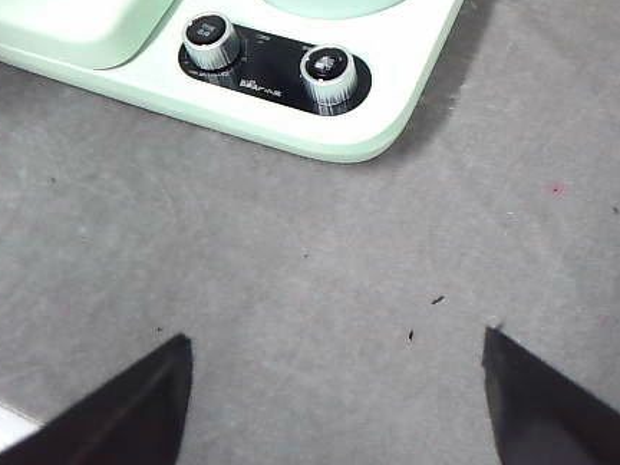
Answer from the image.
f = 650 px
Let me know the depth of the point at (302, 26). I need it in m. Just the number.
0.424
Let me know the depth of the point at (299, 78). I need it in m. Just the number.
0.405
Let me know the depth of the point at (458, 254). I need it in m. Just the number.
0.395
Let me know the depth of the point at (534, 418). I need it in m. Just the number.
0.095
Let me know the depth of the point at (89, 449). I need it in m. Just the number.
0.085
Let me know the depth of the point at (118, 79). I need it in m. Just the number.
0.432
